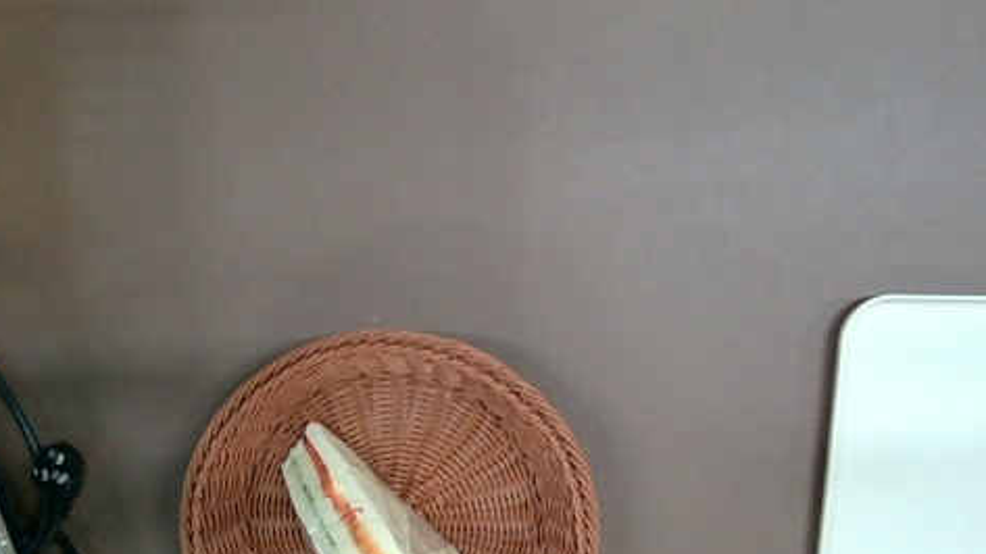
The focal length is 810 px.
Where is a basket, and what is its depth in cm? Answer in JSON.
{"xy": [253, 532], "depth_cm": 60.9}
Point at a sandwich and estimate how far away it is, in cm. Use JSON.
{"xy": [367, 530], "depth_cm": 51.4}
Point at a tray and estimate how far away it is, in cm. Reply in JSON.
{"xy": [941, 469], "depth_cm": 60.2}
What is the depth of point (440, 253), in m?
0.582
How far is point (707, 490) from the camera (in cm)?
61.0
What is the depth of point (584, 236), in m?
0.578
